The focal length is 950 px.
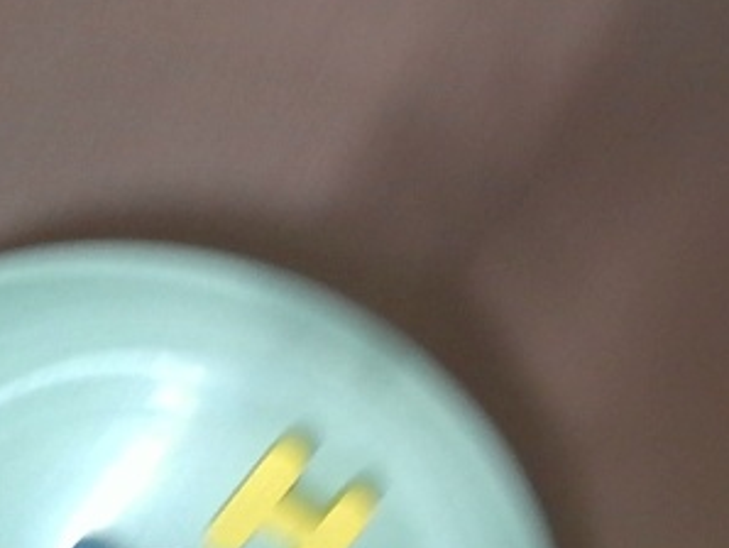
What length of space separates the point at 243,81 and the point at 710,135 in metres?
0.113

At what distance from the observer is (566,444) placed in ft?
0.780

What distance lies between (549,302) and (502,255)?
1.7 cm

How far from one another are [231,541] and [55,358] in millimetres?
60

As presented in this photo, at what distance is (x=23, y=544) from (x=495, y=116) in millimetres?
154

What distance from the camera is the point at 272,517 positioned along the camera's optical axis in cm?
23.5

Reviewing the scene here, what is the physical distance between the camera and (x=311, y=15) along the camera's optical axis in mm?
226

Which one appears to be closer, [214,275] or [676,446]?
[214,275]

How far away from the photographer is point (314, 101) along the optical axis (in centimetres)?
22.9

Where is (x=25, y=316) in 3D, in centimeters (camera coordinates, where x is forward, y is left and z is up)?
(23.1, 7.5, -1.0)

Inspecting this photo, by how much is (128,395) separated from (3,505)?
0.133ft

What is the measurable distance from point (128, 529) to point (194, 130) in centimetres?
9.8

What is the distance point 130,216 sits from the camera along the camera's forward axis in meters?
0.236

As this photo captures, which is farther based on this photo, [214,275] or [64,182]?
[64,182]

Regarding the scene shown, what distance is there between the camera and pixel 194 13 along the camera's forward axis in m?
0.228

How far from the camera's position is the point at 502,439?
0.238 meters

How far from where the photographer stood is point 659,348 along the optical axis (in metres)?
0.232

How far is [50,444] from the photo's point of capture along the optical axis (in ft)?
0.793

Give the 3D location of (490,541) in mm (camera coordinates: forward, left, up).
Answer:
(227, -30, -64)

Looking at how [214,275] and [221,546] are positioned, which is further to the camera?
[221,546]

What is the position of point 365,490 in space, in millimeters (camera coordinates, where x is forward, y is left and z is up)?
(234, -1, -52)
